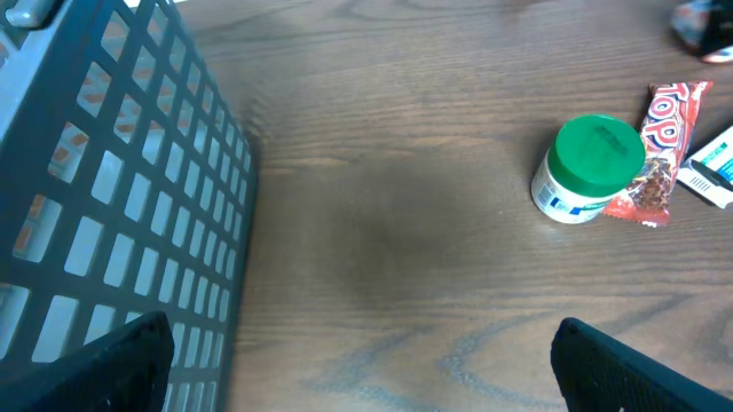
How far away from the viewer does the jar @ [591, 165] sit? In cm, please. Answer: 28.6
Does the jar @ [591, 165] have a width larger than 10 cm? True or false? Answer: false
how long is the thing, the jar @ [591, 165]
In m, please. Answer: 0.099
